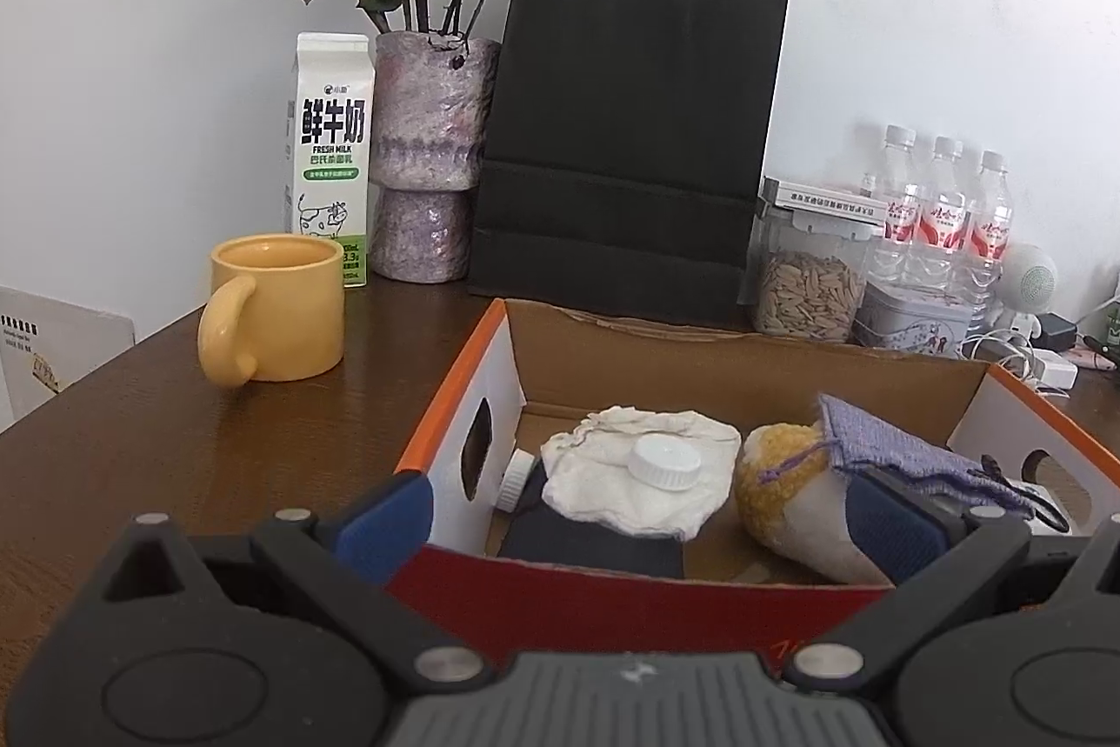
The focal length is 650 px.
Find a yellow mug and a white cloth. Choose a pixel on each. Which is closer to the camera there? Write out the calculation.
Yellow mug: pixel (276, 317), depth: about 34.9 cm
White cloth: pixel (636, 478), depth: about 24.6 cm
Depths: 24.6 < 34.9
Closer: white cloth
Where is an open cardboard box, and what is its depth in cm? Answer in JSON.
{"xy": [750, 343], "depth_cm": 37.6}
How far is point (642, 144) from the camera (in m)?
0.561
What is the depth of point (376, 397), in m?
0.375
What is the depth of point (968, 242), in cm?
64.8
